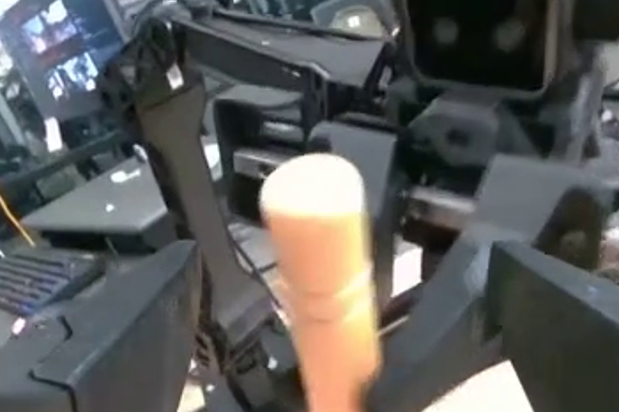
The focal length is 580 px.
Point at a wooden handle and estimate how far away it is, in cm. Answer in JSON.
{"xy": [312, 198], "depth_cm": 9.8}
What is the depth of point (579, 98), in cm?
18.0
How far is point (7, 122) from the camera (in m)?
3.52
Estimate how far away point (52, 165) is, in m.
3.61
